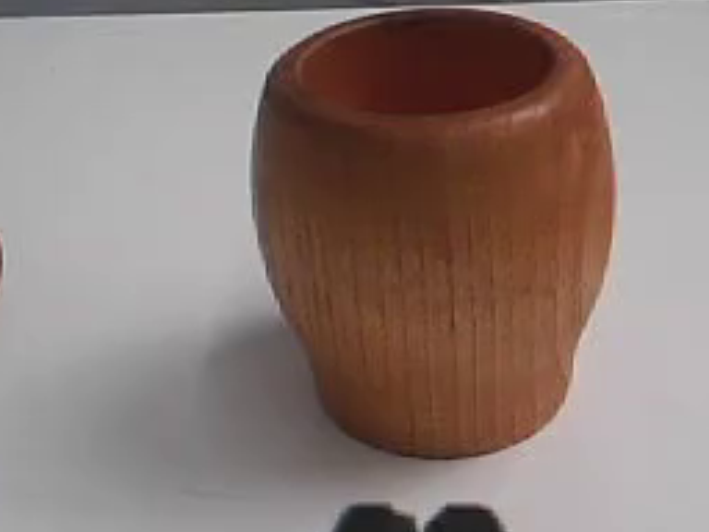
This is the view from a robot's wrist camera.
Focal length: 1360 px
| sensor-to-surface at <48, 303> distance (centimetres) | 48.7 |
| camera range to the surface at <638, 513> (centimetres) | 38.1 |
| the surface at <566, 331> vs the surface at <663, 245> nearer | surface at <566, 331> |
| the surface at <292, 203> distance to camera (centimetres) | 34.6 |
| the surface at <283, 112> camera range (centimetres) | 35.1 |
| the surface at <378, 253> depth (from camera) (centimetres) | 34.1 |
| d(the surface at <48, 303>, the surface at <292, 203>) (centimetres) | 17.1 |
